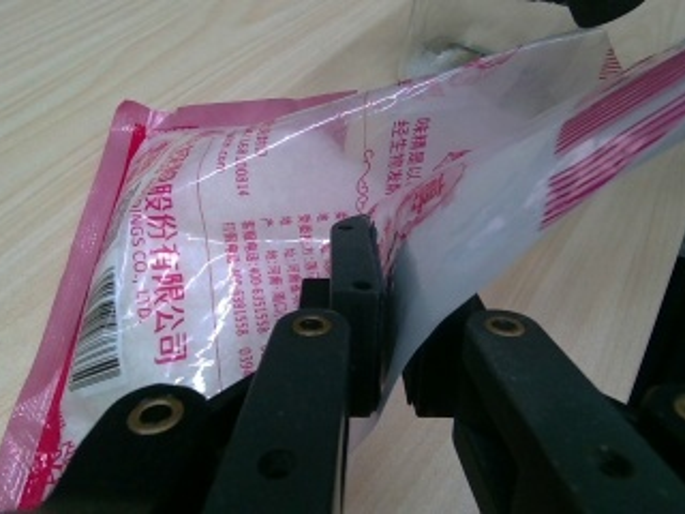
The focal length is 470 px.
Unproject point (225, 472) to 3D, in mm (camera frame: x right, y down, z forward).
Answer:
(-12, 23, 49)

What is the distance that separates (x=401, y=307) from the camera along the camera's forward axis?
89mm

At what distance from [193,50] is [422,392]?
0.22m

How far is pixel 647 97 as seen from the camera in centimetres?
7.2

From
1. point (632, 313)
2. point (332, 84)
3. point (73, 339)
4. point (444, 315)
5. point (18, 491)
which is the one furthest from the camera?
point (332, 84)

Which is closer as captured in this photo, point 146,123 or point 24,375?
point 24,375

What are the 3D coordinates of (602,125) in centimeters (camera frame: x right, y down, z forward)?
(4.2, -2.1, 7.4)

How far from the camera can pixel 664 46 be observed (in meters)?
0.29

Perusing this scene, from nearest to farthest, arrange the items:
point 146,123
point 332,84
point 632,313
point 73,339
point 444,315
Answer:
point 444,315, point 73,339, point 632,313, point 146,123, point 332,84

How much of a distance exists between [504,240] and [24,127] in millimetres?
211

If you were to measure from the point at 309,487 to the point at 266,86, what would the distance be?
0.704 ft

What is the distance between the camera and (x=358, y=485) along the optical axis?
0.14m

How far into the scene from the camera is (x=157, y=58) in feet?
0.77

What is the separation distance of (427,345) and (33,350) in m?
0.13

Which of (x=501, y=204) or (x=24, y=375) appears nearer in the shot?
(x=501, y=204)

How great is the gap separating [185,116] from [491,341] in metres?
0.18

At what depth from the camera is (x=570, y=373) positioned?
64mm

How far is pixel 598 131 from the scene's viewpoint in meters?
0.07

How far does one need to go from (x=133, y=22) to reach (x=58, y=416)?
0.676 ft

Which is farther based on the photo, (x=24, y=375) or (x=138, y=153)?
(x=138, y=153)

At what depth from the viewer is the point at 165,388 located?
0.213 ft

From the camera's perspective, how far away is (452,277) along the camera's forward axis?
8.3 cm

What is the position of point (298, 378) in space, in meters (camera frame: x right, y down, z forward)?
(-0.006, 0.017, 0.064)
